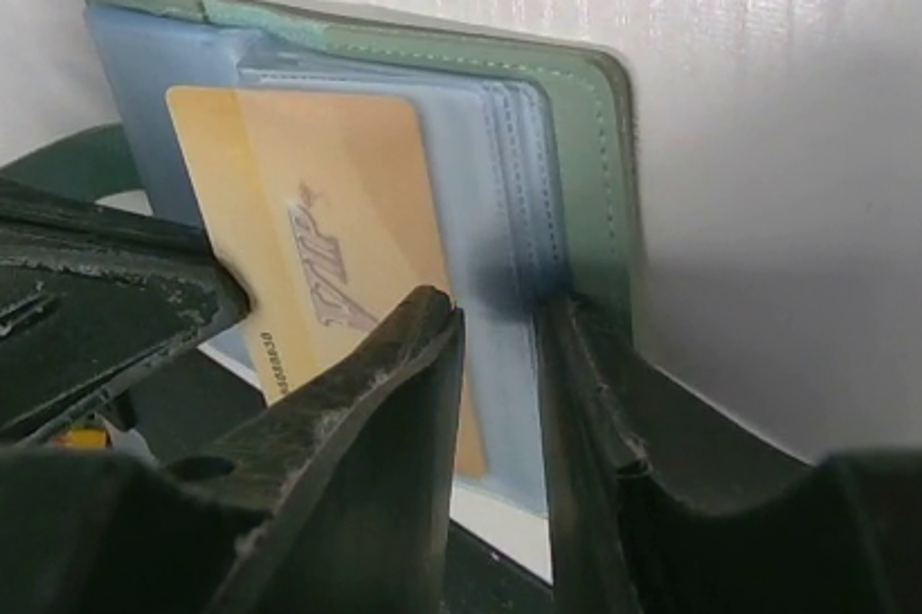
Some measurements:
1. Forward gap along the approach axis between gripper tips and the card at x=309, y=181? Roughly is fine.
27 millimetres
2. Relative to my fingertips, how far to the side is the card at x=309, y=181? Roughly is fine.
left 36 millimetres
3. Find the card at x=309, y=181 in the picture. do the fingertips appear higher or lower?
lower
